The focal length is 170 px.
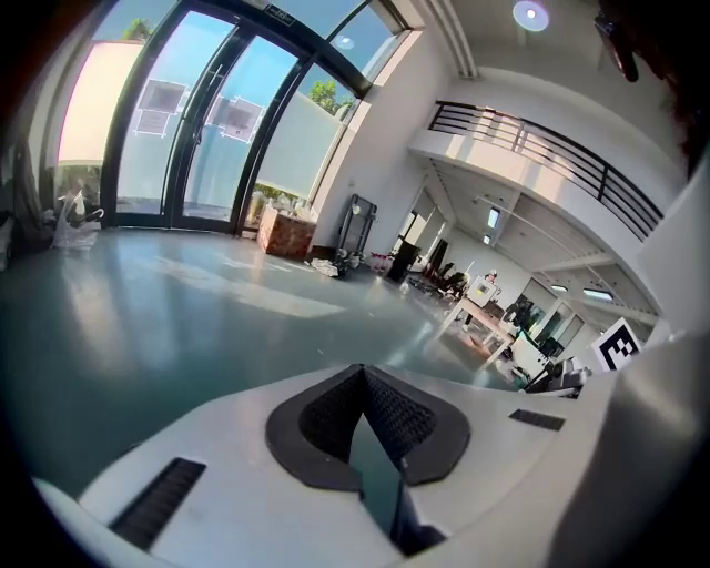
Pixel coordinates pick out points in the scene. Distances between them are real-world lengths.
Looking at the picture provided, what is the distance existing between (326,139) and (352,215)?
1.15 meters

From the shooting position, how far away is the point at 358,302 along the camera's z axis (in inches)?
72.41

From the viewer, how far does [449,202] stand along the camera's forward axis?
4472mm

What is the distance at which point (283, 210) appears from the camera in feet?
6.08

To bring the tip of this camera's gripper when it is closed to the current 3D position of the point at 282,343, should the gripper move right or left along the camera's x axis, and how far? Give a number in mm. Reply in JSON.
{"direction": "left", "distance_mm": 465}

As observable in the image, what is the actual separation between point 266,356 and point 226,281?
74.5 cm

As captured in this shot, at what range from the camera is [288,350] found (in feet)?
3.04

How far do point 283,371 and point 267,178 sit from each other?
2.11m

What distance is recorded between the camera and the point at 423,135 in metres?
2.19

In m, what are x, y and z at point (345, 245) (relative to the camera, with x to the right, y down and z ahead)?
(-0.198, -0.626, 2.685)

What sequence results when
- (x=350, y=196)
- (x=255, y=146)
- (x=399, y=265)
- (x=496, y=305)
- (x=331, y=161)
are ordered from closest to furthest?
(x=255, y=146)
(x=331, y=161)
(x=350, y=196)
(x=399, y=265)
(x=496, y=305)

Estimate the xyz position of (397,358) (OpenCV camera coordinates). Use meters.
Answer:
(0.325, 0.610, 1.289)

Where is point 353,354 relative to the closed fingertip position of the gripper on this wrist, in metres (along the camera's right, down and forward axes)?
(-0.039, 0.442, 1.023)

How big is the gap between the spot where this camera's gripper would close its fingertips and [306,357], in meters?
0.97

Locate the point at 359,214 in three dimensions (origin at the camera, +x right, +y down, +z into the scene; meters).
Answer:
(0.036, -1.118, 2.583)

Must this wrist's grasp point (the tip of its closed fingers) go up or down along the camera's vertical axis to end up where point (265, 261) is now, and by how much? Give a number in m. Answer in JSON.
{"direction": "up", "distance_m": 0.300}

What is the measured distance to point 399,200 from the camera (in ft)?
10.24

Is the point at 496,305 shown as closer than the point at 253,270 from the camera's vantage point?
No

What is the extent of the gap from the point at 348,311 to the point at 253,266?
1021 millimetres

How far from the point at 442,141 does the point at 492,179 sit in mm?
1097

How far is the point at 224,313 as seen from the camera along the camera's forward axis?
892 mm

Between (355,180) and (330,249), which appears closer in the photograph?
(355,180)

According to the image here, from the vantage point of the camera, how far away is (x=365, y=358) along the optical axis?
114.6 centimetres

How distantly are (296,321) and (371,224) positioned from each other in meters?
2.23

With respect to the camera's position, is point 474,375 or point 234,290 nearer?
point 234,290

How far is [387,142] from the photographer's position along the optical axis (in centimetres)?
210.0

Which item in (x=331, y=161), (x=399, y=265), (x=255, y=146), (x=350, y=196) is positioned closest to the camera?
(x=255, y=146)
